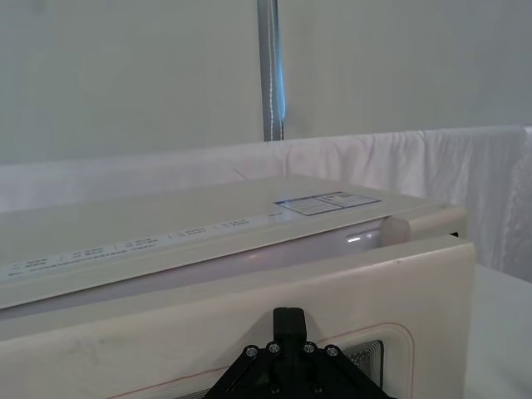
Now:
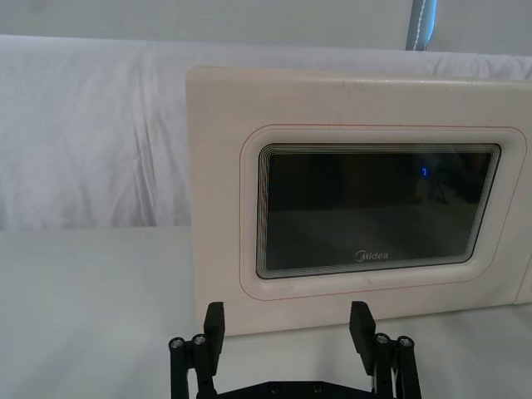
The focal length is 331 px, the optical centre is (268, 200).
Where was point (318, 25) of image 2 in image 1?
[168, 114]
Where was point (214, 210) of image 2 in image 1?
out of view
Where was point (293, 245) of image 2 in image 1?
out of view
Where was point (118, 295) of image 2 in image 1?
out of view
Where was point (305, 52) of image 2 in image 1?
[140, 162]
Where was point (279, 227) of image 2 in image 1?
out of view
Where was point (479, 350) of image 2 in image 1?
out of view
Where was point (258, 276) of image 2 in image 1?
out of view
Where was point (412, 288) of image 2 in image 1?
out of view
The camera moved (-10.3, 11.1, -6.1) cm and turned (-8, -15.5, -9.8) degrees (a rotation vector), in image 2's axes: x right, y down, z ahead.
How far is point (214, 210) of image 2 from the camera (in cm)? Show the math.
Same point in image 1: out of view, so can't triangulate
Depth: about 26.0 cm
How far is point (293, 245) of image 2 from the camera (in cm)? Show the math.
Same point in image 1: out of view, so can't triangulate
Depth: about 29.4 cm
